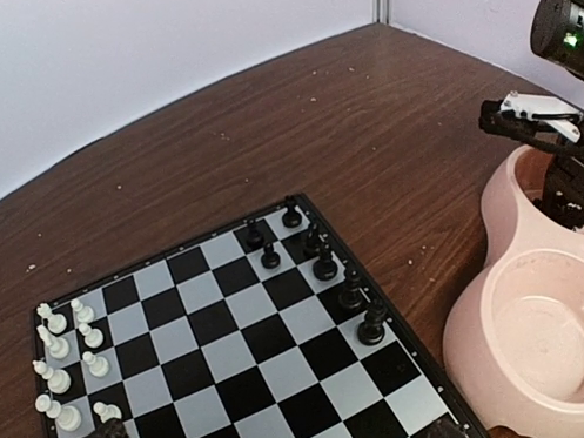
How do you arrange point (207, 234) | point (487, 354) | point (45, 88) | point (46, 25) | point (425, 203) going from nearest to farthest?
1. point (487, 354)
2. point (207, 234)
3. point (425, 203)
4. point (46, 25)
5. point (45, 88)

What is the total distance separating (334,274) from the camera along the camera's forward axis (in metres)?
0.30

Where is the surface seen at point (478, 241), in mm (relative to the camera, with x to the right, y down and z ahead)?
(174, 19, 341)

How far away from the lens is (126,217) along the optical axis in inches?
15.70

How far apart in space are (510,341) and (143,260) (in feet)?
1.07

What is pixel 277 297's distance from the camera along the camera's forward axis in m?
0.30

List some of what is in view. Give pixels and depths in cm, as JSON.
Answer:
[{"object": "tiny white chessmen", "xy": [60, 381], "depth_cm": 24.5}, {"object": "small square chessboard", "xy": [241, 376], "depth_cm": 25.5}]

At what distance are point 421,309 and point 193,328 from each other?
17.8 centimetres

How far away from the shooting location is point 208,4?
1.798 feet

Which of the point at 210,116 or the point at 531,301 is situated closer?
the point at 531,301

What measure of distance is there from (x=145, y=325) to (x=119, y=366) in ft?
0.13

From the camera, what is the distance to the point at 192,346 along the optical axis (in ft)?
0.89

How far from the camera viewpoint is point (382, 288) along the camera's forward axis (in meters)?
0.32

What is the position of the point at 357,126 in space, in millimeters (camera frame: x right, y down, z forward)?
(82, -115, 477)

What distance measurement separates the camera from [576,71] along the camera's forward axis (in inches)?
8.53

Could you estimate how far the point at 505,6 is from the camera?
1.865 feet

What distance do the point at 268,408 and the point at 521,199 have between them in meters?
0.26

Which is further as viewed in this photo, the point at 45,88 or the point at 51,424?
the point at 45,88
